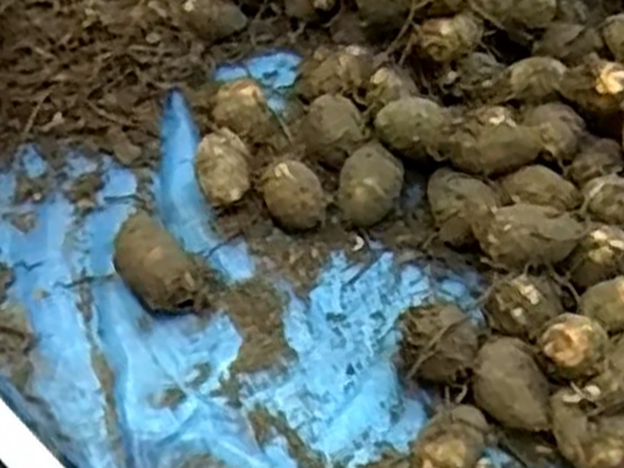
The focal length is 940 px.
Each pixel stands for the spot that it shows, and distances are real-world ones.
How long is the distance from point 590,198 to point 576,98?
6.6cm

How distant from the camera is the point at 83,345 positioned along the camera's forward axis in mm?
539

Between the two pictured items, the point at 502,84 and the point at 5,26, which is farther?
the point at 5,26

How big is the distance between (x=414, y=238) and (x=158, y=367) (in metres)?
0.168

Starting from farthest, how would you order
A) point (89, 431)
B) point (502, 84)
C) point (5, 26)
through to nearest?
1. point (5, 26)
2. point (502, 84)
3. point (89, 431)

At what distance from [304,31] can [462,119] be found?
0.146m

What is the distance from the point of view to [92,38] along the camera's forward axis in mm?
631

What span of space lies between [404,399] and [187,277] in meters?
0.139

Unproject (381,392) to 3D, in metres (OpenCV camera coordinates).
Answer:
(0.038, 0.087, 0.518)

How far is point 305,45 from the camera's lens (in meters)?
0.652

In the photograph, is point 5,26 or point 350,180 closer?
point 350,180

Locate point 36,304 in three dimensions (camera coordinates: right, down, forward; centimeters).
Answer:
(-16.0, 4.1, 55.4)

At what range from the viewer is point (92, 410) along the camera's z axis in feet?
1.695

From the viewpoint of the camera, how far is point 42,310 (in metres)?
0.550

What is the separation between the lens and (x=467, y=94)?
1.891 ft

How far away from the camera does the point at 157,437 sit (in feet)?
1.678

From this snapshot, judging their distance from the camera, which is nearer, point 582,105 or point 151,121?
point 582,105

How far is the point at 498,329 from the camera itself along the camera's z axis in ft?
1.649

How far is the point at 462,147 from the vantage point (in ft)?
1.788

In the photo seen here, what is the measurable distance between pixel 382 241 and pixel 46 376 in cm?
20.7

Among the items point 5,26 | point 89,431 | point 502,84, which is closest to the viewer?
point 89,431

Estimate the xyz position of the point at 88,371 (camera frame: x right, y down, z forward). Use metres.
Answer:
(-0.124, 0.076, 0.529)
